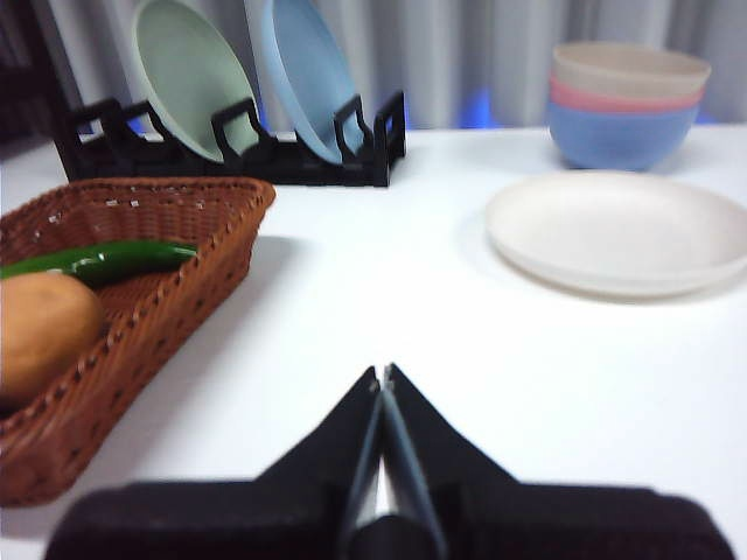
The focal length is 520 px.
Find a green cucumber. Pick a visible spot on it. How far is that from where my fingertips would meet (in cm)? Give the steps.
Where the fingertips would meet: pixel (387, 404), depth ≈ 12.3 cm
Green cucumber: pixel (99, 260), depth ≈ 38.1 cm
Forward = object depth - fingertip depth = 38.1 - 12.3 = 25.8 cm
Right of the fingertips ≈ -20.5 cm
Down from the fingertips ≈ -4.2 cm
Distance = √(forward² + right² + down²) = √(25.8² + (-20.5)² + (-4.2)²) = 33.2 cm
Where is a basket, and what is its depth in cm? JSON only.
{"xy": [175, 280], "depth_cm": 29.5}
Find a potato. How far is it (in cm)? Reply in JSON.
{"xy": [41, 333], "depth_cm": 26.5}
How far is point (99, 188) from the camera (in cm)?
45.1
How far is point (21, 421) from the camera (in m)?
0.20
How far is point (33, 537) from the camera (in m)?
0.23
